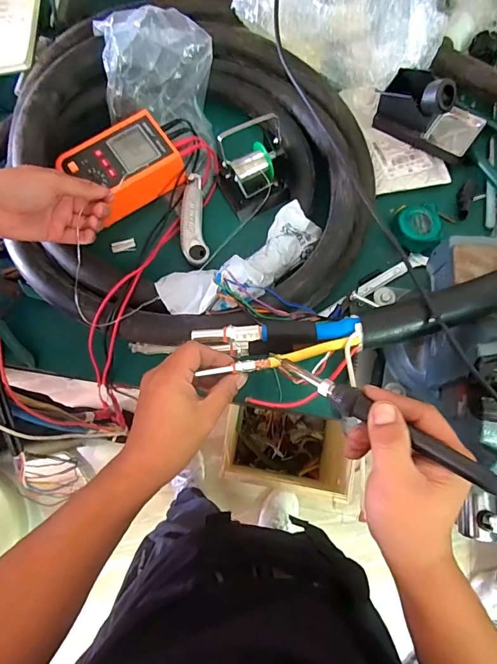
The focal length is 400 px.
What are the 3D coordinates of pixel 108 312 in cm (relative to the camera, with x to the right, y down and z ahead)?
(-16.8, -2.3, 48.3)

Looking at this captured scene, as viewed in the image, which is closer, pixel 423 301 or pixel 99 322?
pixel 423 301

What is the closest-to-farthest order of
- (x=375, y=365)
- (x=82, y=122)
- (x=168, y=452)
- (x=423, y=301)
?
(x=168, y=452) → (x=423, y=301) → (x=375, y=365) → (x=82, y=122)

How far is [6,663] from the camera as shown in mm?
263

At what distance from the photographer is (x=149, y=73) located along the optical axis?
1.960 feet

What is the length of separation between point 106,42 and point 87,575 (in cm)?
62.4

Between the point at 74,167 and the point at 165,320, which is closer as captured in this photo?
the point at 165,320

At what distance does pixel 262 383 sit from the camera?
1.763ft

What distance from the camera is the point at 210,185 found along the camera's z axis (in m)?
0.625

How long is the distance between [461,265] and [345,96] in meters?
0.389

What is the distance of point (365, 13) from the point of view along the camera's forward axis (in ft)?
2.044

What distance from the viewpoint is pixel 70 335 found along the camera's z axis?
1.909ft

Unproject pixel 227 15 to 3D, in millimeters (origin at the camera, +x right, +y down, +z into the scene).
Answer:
(-35, -527, 673)

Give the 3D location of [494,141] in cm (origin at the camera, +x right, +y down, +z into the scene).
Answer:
(38.9, -30.2, 63.9)

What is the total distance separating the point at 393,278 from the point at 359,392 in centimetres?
32.5

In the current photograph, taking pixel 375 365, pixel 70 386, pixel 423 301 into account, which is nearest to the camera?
pixel 423 301

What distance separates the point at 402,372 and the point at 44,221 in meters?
0.467

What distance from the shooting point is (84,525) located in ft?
0.974

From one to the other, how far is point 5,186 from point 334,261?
0.371 metres

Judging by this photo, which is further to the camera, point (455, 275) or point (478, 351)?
point (455, 275)

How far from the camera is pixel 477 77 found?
63.1cm

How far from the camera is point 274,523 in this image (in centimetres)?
123.3

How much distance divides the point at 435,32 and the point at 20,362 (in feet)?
2.527
